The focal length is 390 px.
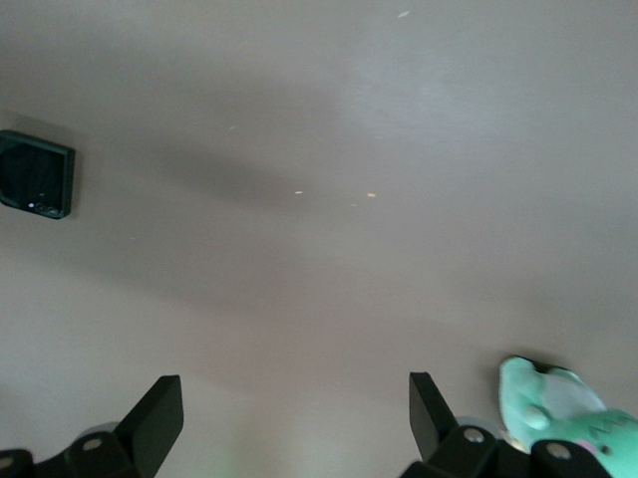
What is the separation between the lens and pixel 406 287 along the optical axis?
0.47 meters

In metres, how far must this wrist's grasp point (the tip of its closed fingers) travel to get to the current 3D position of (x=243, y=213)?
0.30

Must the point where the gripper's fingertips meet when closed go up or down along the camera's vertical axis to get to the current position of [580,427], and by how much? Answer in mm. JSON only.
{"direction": "down", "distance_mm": 130}

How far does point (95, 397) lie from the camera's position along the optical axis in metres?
0.55

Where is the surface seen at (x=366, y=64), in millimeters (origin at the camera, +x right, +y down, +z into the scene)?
(45, -176, 384)

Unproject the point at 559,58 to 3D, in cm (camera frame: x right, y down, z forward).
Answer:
(23.6, -18.1, 37.8)

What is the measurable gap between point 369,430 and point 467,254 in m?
0.30

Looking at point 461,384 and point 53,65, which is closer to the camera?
point 53,65

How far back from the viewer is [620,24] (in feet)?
1.20

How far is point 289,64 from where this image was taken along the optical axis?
1.264ft

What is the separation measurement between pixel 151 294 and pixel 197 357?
0.11 m

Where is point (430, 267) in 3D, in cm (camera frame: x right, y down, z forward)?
(13.0, 3.2, 46.3)

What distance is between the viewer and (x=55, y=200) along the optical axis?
16.86 inches

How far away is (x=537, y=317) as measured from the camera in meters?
0.48

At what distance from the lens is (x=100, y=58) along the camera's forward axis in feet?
1.27

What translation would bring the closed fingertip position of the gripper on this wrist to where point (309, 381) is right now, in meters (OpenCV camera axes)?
(-0.005, 0.134, 0.364)

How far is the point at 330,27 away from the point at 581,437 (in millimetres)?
476

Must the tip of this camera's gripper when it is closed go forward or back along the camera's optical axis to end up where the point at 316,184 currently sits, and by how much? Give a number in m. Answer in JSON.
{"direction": "forward", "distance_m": 0.265}

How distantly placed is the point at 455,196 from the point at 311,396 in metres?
0.33

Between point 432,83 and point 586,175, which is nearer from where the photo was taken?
point 432,83

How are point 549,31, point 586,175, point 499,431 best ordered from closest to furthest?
1. point 549,31
2. point 586,175
3. point 499,431

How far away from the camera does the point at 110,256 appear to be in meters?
0.47

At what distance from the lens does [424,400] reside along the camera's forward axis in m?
0.12

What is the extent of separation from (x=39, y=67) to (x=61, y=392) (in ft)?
1.42

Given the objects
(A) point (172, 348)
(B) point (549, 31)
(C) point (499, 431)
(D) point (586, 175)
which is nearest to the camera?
(B) point (549, 31)

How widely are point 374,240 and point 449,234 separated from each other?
0.09 m

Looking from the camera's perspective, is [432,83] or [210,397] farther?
[210,397]
